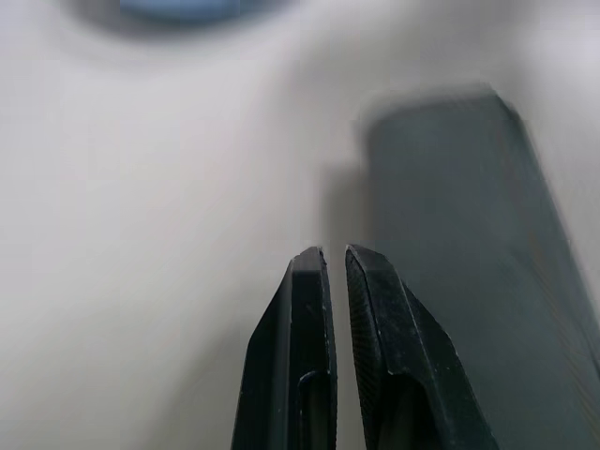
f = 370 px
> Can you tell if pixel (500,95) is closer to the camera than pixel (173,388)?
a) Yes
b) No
b)
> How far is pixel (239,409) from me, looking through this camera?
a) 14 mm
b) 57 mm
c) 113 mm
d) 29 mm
b)
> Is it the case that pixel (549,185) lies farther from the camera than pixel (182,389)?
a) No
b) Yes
b)
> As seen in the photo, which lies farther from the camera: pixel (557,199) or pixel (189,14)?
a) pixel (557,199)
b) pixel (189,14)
b)
